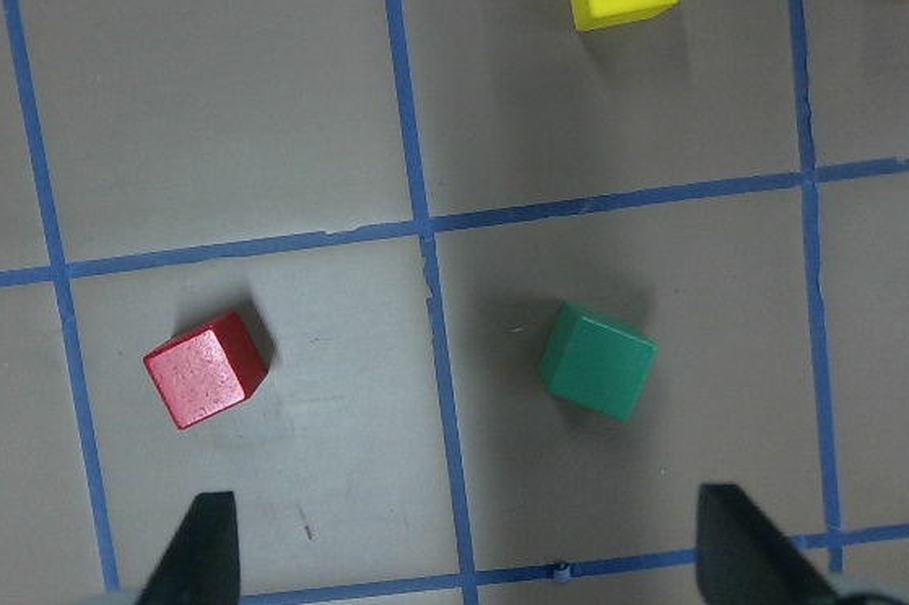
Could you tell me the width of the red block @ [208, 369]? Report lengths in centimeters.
6.3 cm
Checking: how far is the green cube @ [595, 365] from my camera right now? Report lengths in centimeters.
43.5 cm
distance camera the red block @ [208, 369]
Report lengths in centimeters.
44.5 cm
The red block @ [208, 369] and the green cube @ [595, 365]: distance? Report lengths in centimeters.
22.6 cm
